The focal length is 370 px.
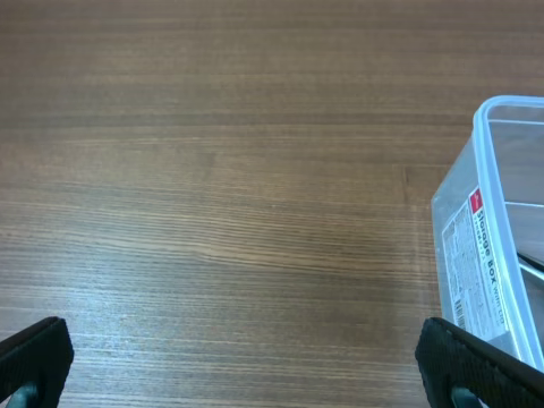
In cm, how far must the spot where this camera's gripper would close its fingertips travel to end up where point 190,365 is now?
16.7

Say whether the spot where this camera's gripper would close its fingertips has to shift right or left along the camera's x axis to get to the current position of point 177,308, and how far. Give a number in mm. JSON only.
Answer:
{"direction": "left", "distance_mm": 60}

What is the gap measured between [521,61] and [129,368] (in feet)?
1.483

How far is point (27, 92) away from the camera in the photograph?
360mm

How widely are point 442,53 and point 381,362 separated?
314 mm

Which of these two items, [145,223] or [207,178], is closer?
[145,223]

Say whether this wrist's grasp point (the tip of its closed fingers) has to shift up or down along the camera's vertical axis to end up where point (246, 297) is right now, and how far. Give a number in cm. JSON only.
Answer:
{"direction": "down", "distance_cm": 3.2}

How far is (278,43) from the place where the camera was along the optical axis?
396 millimetres

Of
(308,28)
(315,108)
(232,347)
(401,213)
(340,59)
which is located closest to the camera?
(232,347)

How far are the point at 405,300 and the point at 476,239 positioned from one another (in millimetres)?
75

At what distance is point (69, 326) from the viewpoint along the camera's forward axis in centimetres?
24.7

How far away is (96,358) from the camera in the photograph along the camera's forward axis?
0.780ft

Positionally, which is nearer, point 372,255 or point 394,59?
point 372,255

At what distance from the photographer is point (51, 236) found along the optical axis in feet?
0.922

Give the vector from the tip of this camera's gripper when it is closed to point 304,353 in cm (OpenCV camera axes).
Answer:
(2.8, 6.4, 14.9)

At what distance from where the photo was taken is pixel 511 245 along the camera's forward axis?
0.592 ft

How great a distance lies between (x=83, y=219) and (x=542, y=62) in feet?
1.508

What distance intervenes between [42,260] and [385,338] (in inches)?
10.16

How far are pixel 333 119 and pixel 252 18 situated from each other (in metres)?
0.173

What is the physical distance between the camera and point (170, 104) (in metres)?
0.352

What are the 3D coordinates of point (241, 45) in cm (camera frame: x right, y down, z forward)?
(-3.3, -17.1, 39.5)

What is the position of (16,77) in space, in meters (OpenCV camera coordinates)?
(-0.271, -0.135, 0.370)

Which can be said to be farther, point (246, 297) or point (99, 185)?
point (99, 185)

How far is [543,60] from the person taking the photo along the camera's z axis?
0.384 m

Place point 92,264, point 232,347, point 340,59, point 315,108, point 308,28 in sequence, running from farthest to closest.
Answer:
point 308,28 → point 340,59 → point 315,108 → point 92,264 → point 232,347

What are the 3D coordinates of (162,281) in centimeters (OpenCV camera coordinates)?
(-8.1, 5.7, 26.5)

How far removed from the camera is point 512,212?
298 millimetres
